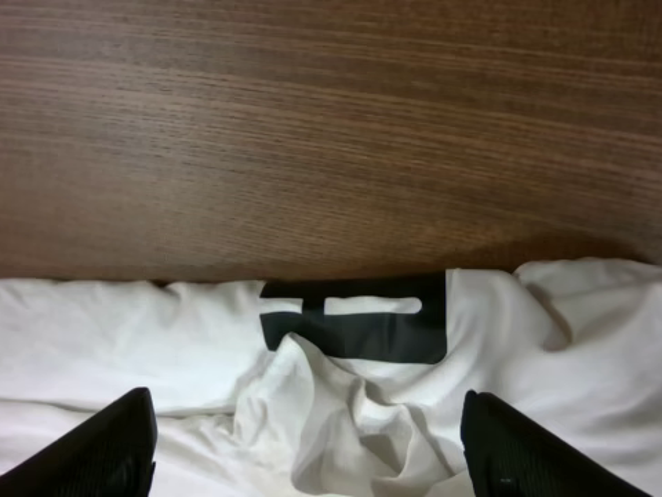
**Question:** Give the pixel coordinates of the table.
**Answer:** (323,124)

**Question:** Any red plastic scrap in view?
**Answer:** No.

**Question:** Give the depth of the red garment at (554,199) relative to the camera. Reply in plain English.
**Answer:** I can't find the red garment in this picture.

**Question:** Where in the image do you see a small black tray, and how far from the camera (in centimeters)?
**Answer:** I can't spot any small black tray.

